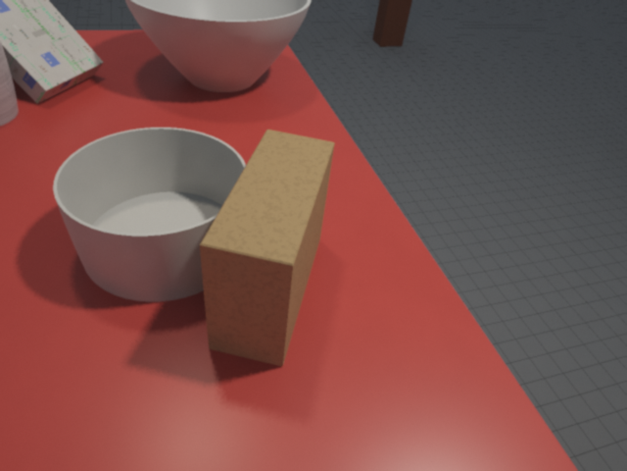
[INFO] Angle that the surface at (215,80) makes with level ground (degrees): 52 degrees
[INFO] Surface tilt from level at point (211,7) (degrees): 59 degrees
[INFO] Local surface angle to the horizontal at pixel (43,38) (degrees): 43 degrees
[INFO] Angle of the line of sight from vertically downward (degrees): 48 degrees
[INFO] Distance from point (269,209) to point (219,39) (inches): 11.0 in
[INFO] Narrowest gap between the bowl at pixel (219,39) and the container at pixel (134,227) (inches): 5.6 in
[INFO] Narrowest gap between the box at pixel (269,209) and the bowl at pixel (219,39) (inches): 7.3 in
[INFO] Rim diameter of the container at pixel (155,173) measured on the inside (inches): 4.8 in
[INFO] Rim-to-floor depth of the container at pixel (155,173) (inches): 2.3 in
